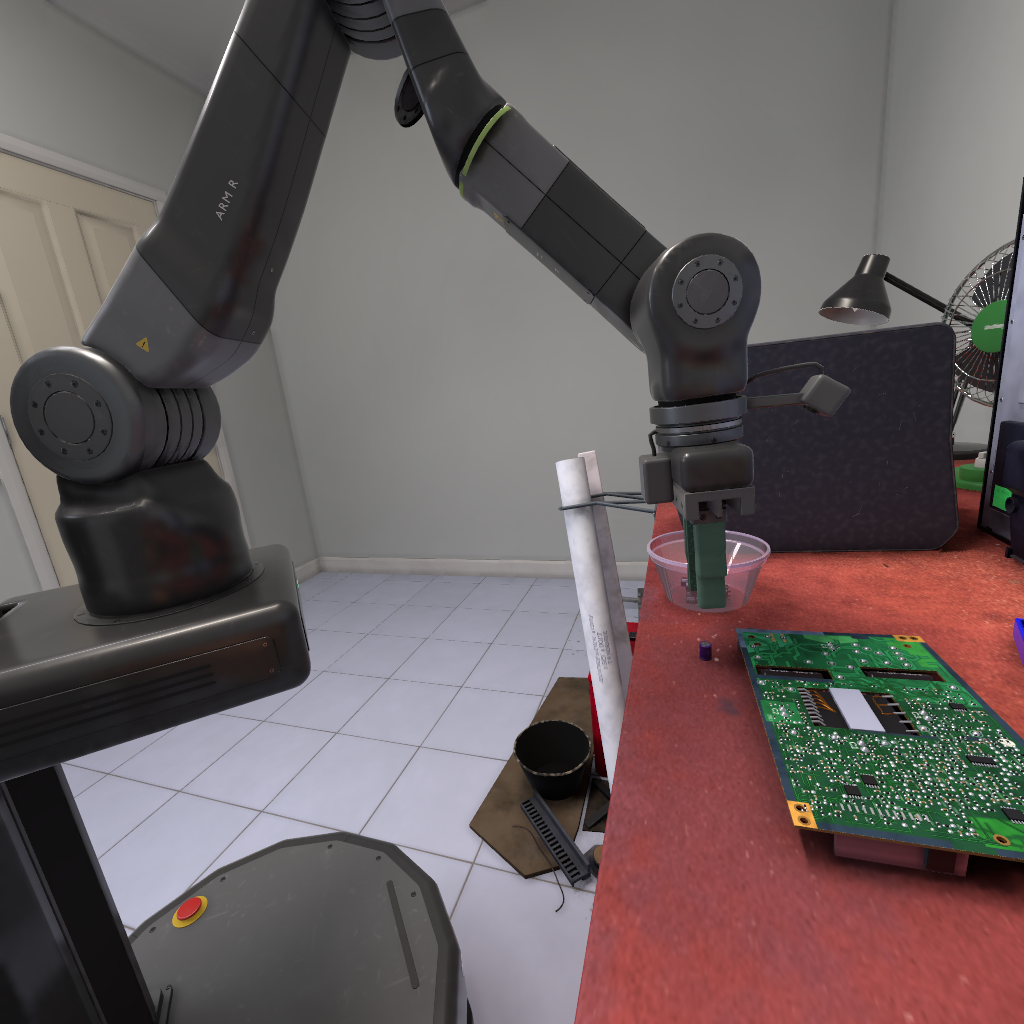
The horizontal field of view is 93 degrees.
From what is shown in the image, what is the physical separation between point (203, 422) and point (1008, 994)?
0.65 metres

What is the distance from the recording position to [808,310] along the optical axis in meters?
1.95

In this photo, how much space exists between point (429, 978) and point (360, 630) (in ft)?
5.58

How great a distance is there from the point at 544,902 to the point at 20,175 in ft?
9.24

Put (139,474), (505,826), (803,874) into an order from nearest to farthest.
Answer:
(803,874) → (139,474) → (505,826)

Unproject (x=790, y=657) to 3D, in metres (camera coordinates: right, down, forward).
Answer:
(0.216, 0.113, 0.372)

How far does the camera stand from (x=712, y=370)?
33.4cm

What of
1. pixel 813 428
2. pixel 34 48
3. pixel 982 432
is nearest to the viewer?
pixel 813 428

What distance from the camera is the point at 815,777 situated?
0.26 meters

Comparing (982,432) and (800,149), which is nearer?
(982,432)

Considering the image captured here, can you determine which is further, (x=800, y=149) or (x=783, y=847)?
(x=800, y=149)

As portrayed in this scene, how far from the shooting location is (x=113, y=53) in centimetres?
202.2

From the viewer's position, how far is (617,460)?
2343 mm

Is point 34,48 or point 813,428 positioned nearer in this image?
point 813,428

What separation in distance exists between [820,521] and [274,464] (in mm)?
2818

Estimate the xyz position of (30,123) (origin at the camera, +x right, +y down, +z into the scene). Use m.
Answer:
(-1.762, -1.422, 1.756)

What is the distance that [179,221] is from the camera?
381 mm

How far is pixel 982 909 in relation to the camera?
21.2cm

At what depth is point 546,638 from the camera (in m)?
1.98

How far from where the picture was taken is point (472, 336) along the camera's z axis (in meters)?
2.41

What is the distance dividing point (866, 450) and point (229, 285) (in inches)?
27.32

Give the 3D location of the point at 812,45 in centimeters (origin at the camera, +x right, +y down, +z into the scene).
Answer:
(108.8, -168.9, 173.7)

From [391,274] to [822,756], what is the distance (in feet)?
8.84
